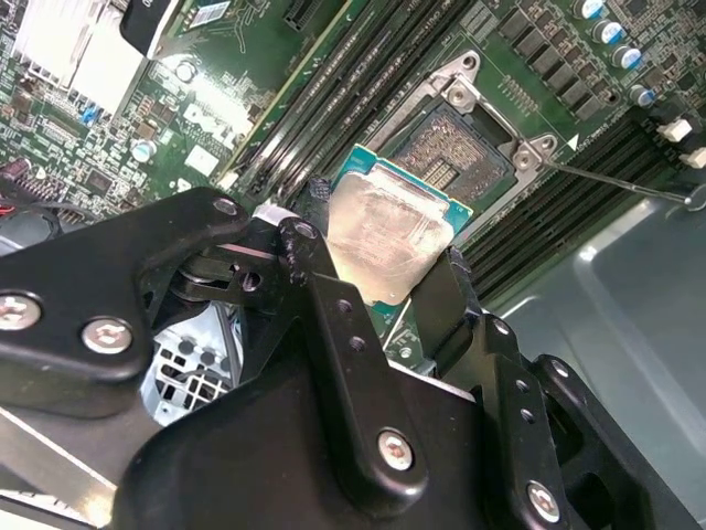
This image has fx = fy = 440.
less depth (pixel (x=666, y=93) vs the cpu at (x=392, y=221)): the cpu at (x=392, y=221)
pixel (x=316, y=40) z distance from camera: 7 inches
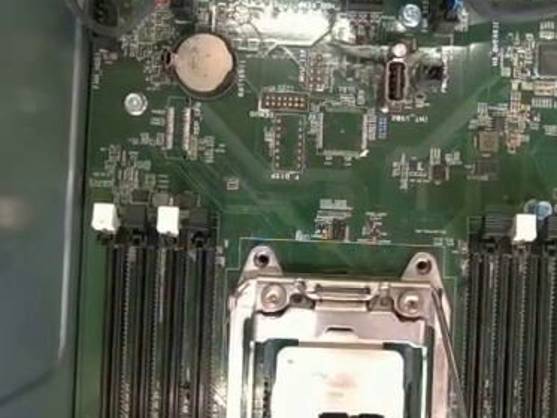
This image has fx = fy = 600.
the cpu cover at (x=330, y=299) z distance from camera: 8 inches
